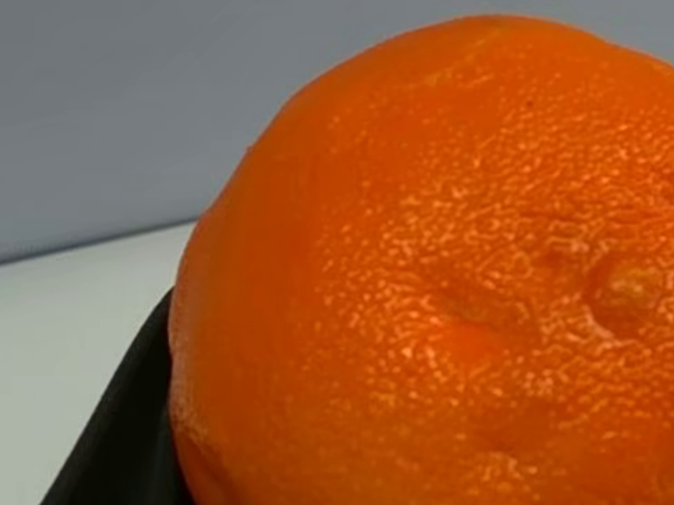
Q: Find an orange and give the pixel.
A: x=531, y=371
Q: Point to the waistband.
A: No waistband in this image
Q: what's the real distance the spot at x=364, y=452 to the spot at x=482, y=151
A: About 2.5 centimeters
